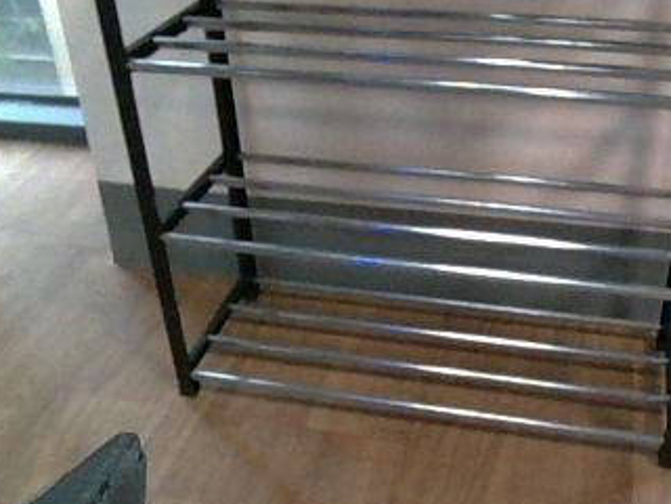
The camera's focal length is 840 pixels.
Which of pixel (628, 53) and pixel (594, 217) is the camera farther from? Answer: pixel (594, 217)
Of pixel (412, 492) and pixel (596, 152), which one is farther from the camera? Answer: pixel (596, 152)
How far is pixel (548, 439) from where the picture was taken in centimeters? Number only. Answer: 80.4
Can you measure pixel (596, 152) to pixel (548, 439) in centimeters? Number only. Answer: 32.3
